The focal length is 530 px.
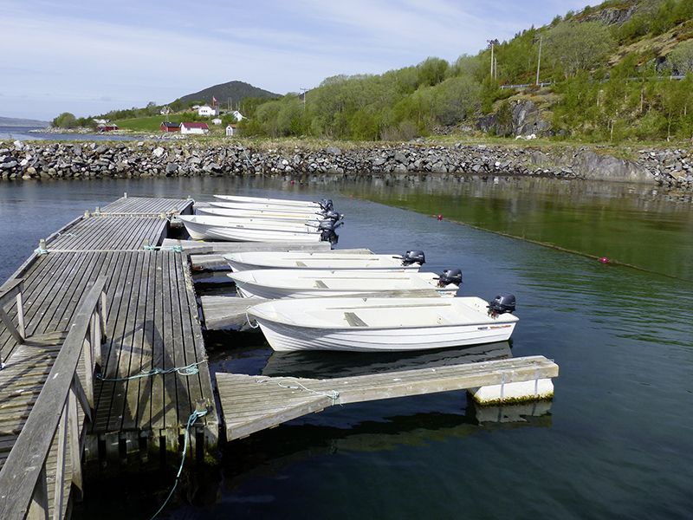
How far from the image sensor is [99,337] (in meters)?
8.08

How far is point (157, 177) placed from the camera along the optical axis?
47938 mm

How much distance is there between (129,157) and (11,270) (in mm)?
36171

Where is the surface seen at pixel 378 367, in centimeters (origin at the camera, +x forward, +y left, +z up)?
(1114, -66, -225)

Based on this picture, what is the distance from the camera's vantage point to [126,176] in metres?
47.1

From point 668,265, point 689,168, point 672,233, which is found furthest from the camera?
point 689,168

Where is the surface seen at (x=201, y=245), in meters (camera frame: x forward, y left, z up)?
(18.84, 5.15, 0.51)

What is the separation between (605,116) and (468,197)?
159 ft

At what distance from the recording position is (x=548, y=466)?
8.02m

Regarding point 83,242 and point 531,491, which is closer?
point 531,491

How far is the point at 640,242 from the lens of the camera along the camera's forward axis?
1015 inches

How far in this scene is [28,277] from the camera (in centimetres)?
1264

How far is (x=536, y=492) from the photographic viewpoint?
291 inches

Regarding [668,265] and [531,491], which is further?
[668,265]

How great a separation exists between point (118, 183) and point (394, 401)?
3913cm

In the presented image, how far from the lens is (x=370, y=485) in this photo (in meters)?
7.37

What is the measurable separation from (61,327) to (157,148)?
46.5 meters

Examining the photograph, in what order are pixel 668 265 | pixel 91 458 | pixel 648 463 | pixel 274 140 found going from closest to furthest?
pixel 91 458
pixel 648 463
pixel 668 265
pixel 274 140

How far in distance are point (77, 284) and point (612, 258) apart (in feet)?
65.2

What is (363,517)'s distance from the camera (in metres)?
6.70

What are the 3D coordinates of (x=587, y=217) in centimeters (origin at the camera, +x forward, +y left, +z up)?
(3347, -1522, 270)

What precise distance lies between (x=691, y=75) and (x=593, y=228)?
63.3m
